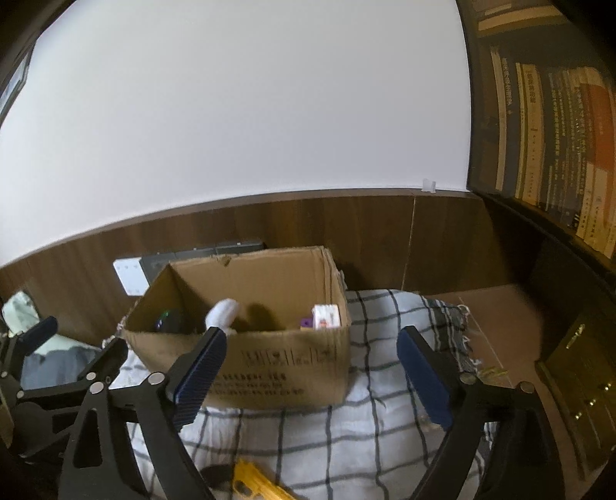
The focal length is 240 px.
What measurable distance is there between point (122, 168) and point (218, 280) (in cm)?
31.5

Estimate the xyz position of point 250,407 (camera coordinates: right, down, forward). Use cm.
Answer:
(-7.6, 17.9, 25.3)

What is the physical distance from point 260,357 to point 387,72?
423 mm

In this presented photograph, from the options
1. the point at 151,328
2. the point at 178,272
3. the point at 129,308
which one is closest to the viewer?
the point at 151,328

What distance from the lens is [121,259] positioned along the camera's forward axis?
0.38 meters

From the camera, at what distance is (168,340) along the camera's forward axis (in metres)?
0.18

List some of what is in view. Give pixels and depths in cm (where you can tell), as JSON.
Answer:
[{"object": "white plush toy", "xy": [221, 312], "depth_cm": 27.0}, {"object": "pink-and-white carton", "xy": [325, 315], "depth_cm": 22.8}, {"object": "checked cloth", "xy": [366, 423], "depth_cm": 23.0}, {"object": "dark bookshelf", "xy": [547, 135]}, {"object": "yellow toy", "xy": [258, 483]}, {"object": "open cardboard box", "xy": [270, 358], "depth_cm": 19.5}]

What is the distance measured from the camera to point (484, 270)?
0.42m

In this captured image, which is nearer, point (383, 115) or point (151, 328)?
point (151, 328)

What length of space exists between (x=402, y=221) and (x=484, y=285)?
0.29 m

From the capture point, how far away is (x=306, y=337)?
184 mm

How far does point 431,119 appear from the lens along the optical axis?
0.31 meters

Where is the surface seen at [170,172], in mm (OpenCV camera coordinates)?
(-247, -162, 343)

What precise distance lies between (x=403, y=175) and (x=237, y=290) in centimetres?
32.4

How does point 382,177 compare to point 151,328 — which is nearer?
point 151,328

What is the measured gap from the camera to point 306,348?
19.1 cm

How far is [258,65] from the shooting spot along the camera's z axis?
26.1 cm

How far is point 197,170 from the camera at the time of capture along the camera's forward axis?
0.35 meters
